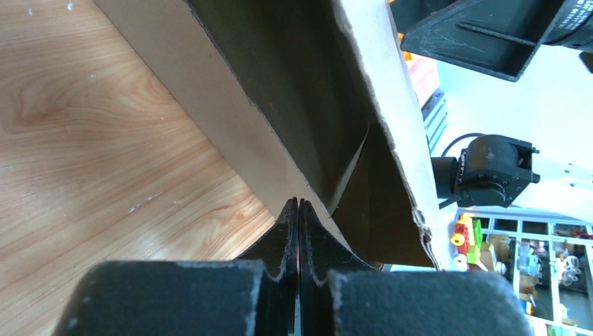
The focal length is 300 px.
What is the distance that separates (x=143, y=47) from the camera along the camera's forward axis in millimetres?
146

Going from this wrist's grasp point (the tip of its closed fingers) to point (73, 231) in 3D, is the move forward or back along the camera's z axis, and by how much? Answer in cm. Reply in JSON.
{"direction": "back", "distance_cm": 1.9}

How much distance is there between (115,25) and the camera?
0.143m

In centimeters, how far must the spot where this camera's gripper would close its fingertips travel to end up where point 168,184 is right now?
7.4

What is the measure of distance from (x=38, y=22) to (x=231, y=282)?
0.151 meters

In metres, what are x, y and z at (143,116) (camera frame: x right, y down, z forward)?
(-0.081, -0.028, 0.154)

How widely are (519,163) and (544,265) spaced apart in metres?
4.753

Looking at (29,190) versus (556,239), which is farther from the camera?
(556,239)

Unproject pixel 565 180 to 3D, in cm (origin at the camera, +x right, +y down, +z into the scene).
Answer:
(31.7, 1.2, 36.0)

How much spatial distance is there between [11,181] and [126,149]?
44mm

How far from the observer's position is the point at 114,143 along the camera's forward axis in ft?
0.469

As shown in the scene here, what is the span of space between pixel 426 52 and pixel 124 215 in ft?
0.683

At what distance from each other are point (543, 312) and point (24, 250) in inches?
189.30

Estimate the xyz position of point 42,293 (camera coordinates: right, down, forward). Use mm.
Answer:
(-106, 50, 122)

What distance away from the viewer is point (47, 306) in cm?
12.3

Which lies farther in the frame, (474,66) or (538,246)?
(538,246)

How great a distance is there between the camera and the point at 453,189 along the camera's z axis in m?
0.410

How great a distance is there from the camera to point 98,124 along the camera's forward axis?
13.8 centimetres

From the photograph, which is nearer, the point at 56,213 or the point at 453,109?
the point at 56,213

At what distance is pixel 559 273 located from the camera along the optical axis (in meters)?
3.817

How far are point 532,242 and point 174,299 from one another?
5.268 m

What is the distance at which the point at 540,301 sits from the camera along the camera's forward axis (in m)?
3.631

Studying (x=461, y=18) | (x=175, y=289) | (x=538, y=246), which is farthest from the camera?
(x=538, y=246)

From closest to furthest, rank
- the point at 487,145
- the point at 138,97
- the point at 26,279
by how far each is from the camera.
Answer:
the point at 26,279, the point at 138,97, the point at 487,145

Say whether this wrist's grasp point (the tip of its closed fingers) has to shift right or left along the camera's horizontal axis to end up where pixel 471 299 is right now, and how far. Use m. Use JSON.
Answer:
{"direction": "right", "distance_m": 0.020}

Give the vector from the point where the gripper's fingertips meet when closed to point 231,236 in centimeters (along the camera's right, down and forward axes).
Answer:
(-4.5, 2.6, 4.9)

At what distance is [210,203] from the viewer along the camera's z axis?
186 mm
